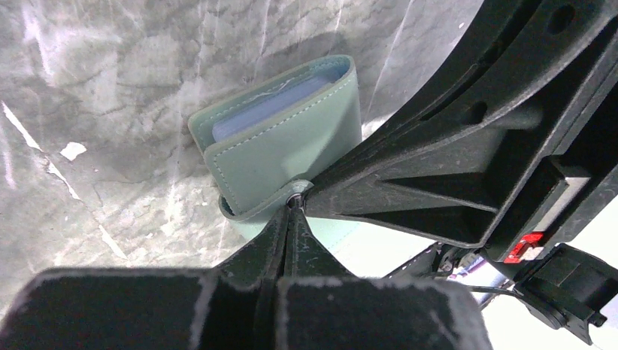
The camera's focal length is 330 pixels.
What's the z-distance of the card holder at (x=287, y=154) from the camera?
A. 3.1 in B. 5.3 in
B
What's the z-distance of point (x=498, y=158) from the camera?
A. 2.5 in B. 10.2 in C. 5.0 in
C
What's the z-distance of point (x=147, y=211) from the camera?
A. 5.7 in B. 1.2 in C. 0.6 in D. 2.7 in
A
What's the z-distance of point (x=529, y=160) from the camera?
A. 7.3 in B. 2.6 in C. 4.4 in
C
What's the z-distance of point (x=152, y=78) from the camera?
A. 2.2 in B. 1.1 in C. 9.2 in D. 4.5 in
D
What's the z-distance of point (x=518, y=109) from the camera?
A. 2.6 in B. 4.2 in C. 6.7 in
B
